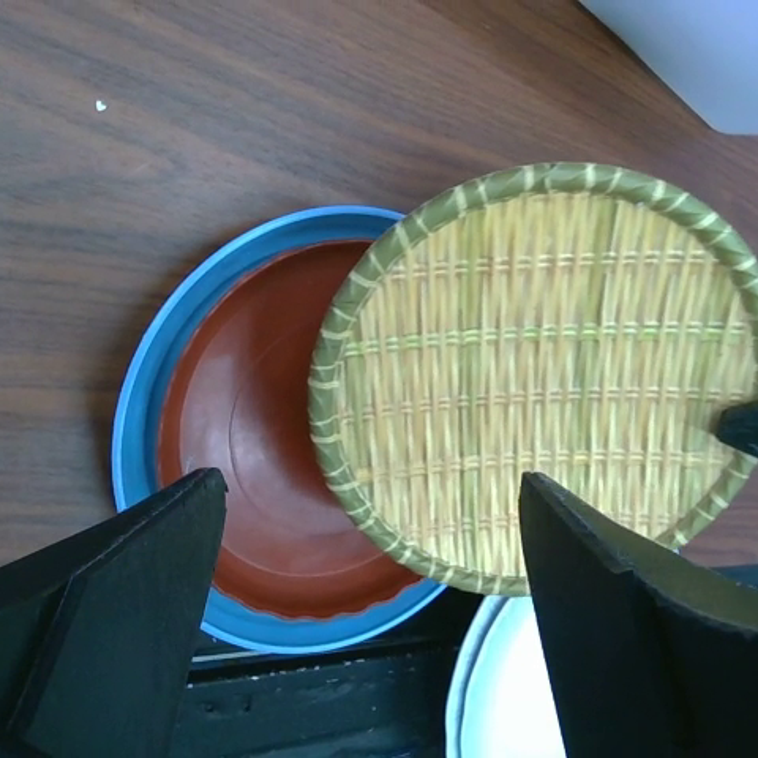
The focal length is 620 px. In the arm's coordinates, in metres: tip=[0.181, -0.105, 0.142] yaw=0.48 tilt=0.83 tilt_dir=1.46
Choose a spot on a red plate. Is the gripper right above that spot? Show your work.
Red plate: pixel (294, 556)
Where the gripper would land: (219, 393)
Gap right in the image ≈ 0.030 m
Gap up in the image ≈ -0.079 m
Image right, in the arm's axes = (cos(yaw), sin(yaw)) = (cos(0.48), sin(0.48)) = (0.887, 0.462)
Image up, in the arm's axes = (-sin(yaw), cos(yaw)) = (-0.462, 0.887)
Move = gap right · image right + gap up · image up = 0.030 · (0.887, 0.462) + (-0.079) · (-0.462, 0.887) = (0.063, -0.056) m
Target = tip + move = (0.181, -0.105) + (0.063, -0.056) = (0.244, -0.161) m
Distance to move = √(0.063² + (-0.056)²) = 0.084 m
Lined up (within 0.02 m)? 0.084 ≥ 0.02, so no
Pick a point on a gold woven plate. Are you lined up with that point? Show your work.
Gold woven plate: pixel (561, 319)
Where the gripper would land: (219, 393)
Gap right in the image ≈ 0.101 m
Gap up in the image ≈ 0.034 m
Image right, in the arm's axes = (cos(yaw), sin(yaw)) = (cos(0.48), sin(0.48)) = (0.887, 0.462)
Image up, in the arm's axes = (-sin(yaw), cos(yaw)) = (-0.462, 0.887)
Move = gap right · image right + gap up · image up = 0.101 · (0.887, 0.462) + 0.034 · (-0.462, 0.887) = (0.074, 0.077) m
Target = tip + move = (0.181, -0.105) + (0.074, 0.077) = (0.255, -0.028) m
Distance to move = √(0.074² + 0.077²) = 0.107 m
Lined up (within 0.02 m)? 0.107 ≥ 0.02, so no
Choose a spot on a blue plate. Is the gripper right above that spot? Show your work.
Blue plate: pixel (231, 622)
Where the gripper would land: (219, 393)
Gap right in the image ≈ -0.005 m
Gap up in the image ≈ -0.093 m
Image right, in the arm's axes = (cos(yaw), sin(yaw)) = (cos(0.48), sin(0.48)) = (0.887, 0.462)
Image up, in the arm's axes = (-sin(yaw), cos(yaw)) = (-0.462, 0.887)
Move = gap right · image right + gap up · image up = -0.005 · (0.887, 0.462) + (-0.093) · (-0.462, 0.887) = (0.039, -0.085) m
Target = tip + move = (0.181, -0.105) + (0.039, -0.085) = (0.220, -0.190) m
Distance to move = √(0.039² + (-0.085)²) = 0.094 m
Lined up (within 0.02 m)? 0.094 ≥ 0.02, so no
